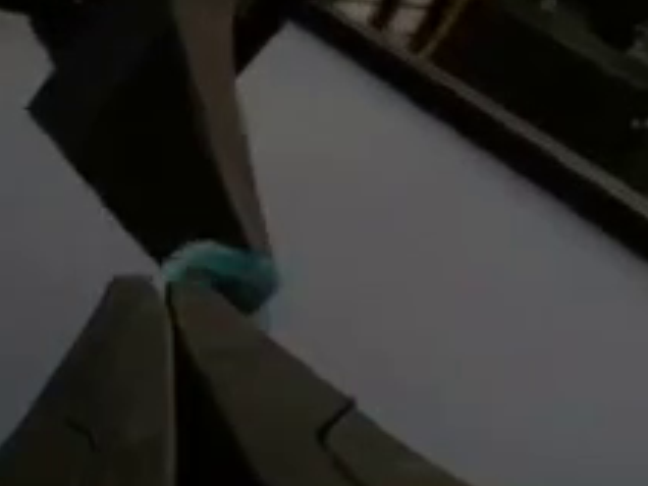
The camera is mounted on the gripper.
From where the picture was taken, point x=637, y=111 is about 238.6 centimeters away.
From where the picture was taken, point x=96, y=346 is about 8.5 centimeters away.
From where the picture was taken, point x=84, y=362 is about 8.1 centimeters away.
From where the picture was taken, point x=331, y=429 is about 7.5 centimeters away.
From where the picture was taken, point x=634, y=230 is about 55.1 centimeters away.
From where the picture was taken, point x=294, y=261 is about 38.1 centimeters away.
